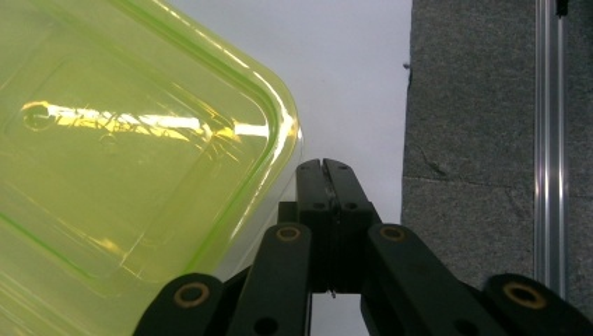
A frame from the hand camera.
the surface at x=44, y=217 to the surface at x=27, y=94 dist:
6.2 cm
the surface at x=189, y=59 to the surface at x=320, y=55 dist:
7.0 cm
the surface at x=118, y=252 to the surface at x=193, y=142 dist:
6.2 cm
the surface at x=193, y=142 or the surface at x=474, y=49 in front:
the surface at x=193, y=142
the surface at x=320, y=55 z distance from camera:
16.3 cm
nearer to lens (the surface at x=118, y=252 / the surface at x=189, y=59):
the surface at x=118, y=252
